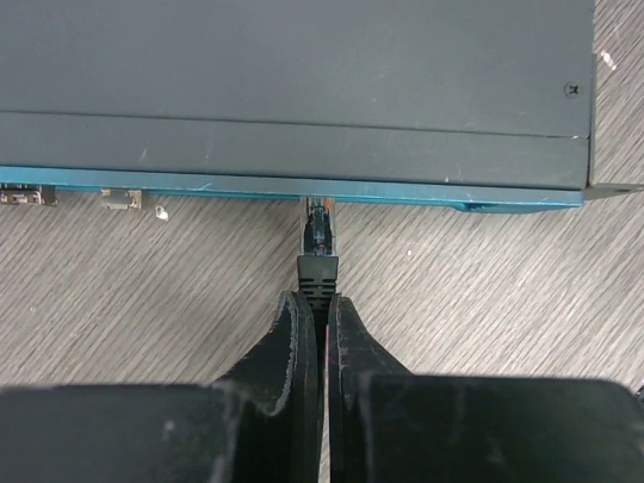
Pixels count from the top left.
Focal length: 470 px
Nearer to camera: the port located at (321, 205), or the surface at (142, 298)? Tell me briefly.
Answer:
Going with the port located at (321, 205).
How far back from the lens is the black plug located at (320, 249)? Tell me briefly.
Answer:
Depth: 14.2 cm.
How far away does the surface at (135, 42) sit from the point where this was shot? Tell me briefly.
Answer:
It's about 14.0 cm away.
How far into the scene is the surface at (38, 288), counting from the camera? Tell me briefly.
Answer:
17.9 cm.
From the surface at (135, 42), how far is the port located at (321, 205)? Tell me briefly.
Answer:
The distance is about 7.3 cm.
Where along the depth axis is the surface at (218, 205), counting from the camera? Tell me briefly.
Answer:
Somewhere near 18.1 cm.
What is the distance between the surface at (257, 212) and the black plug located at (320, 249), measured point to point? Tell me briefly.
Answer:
Approximately 4.8 cm.
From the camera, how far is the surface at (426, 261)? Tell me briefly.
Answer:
That's 18.2 cm.
